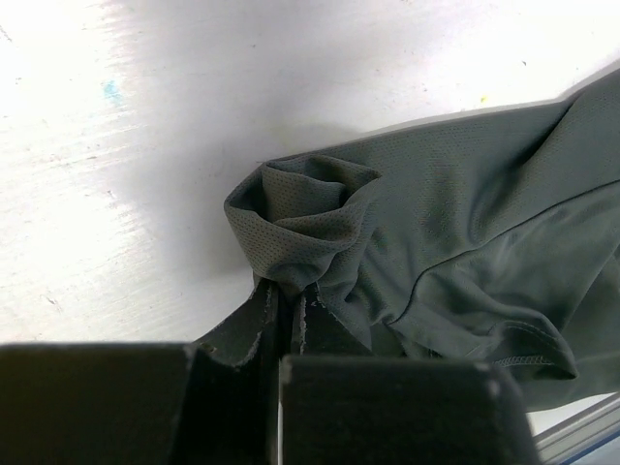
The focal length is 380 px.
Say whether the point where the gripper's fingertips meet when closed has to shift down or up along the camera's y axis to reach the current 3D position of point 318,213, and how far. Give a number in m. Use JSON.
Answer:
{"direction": "up", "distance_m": 0.025}

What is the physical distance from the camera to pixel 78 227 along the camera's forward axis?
0.435ft

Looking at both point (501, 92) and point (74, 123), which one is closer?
point (74, 123)

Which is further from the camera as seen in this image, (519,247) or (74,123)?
(519,247)

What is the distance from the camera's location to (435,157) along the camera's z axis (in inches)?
6.33

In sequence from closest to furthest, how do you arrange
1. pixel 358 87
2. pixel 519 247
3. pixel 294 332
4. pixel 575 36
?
pixel 294 332 → pixel 358 87 → pixel 575 36 → pixel 519 247

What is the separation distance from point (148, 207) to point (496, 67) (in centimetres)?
15.1

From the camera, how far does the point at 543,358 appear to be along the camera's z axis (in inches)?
9.63

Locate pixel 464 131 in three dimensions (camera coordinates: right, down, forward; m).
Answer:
(0.067, -0.044, 0.161)

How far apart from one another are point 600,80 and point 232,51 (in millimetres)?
171

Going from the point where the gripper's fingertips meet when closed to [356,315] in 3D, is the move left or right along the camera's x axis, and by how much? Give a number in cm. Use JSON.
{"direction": "right", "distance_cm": 2.9}

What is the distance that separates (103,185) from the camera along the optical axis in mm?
129

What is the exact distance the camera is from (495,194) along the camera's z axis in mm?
180

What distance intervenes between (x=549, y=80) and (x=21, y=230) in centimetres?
22.1

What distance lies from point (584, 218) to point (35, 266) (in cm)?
25.9

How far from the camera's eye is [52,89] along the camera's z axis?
0.113m

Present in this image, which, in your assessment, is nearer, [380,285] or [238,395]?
[238,395]

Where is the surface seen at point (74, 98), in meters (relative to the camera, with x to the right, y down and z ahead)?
(-0.072, -0.042, 0.115)

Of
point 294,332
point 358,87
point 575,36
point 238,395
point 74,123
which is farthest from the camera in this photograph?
point 575,36

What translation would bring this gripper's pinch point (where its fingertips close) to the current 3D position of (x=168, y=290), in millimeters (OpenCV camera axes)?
(-52, 5, 6)

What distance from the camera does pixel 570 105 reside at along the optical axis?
175mm

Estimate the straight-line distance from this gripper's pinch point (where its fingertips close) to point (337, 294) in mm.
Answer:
28

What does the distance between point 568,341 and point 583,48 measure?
181 mm

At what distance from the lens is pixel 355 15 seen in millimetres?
130

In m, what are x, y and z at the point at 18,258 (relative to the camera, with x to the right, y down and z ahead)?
(-0.101, 0.008, 0.131)

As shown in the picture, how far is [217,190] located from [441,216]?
3.97 inches

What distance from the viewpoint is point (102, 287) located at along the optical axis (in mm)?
145
